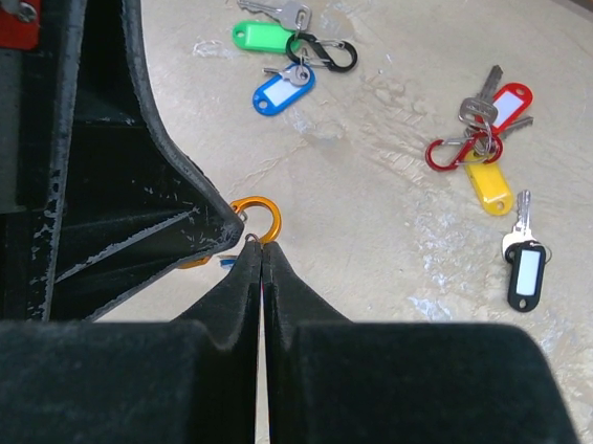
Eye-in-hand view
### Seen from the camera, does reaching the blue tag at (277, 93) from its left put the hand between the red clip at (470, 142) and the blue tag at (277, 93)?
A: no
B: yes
A: no

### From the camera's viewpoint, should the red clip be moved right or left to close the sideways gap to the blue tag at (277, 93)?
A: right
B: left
B: left

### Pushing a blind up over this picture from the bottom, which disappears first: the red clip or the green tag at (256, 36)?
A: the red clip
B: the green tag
A: the red clip

